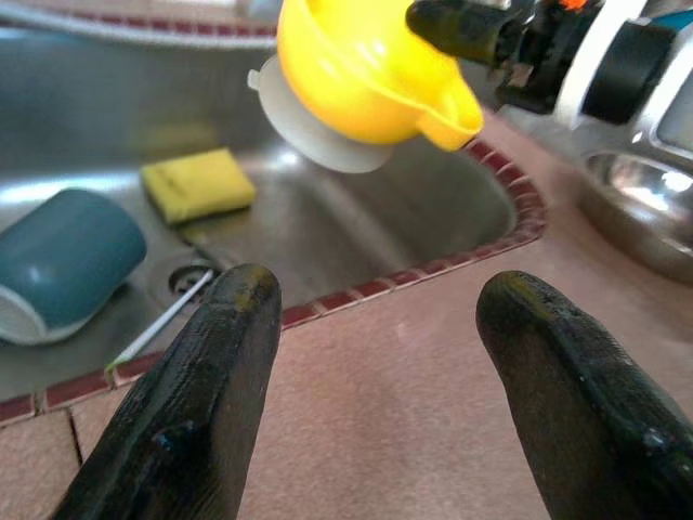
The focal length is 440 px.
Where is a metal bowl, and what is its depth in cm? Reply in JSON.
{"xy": [636, 197], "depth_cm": 34.3}
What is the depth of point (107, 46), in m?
0.346
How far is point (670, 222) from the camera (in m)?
0.335
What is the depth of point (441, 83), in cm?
25.0
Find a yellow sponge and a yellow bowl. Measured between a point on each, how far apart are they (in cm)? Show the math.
Yellow sponge: pixel (200, 184), depth ≈ 43.4 cm
Yellow bowl: pixel (388, 67), depth ≈ 25.4 cm
Difference in the image plane ≈ 17.4 cm
Depth difference = 43.4 − 25.4 = 18.0 cm
Distance = √(difference in the image plane² + depth difference²) = √(17.4² + 18.0²) = 25.0 cm
